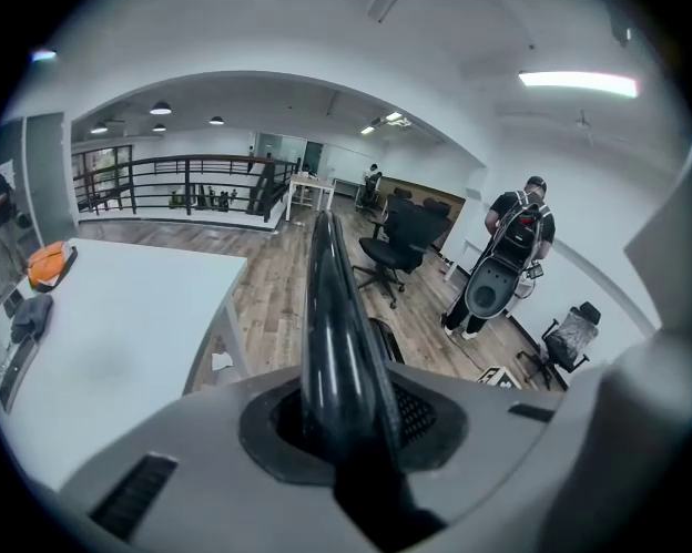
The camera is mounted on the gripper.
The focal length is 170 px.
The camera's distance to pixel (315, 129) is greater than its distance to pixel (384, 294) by 2.5 m.
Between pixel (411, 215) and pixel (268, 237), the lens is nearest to pixel (411, 215).
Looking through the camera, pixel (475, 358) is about 1.3 m away.
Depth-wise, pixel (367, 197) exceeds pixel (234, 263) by 4.8 m.
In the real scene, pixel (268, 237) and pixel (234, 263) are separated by 2.1 m, point to point.
